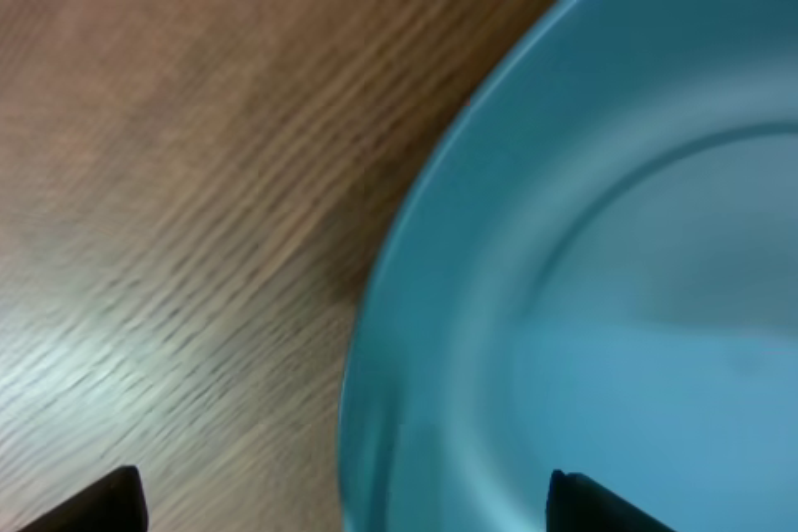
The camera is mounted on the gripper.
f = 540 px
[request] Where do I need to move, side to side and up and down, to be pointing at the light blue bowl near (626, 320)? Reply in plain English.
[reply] Needs 0.069 m right and 0.008 m up to point at the light blue bowl.
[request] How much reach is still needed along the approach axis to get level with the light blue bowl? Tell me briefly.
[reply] 0.051 m in the pointing direction.
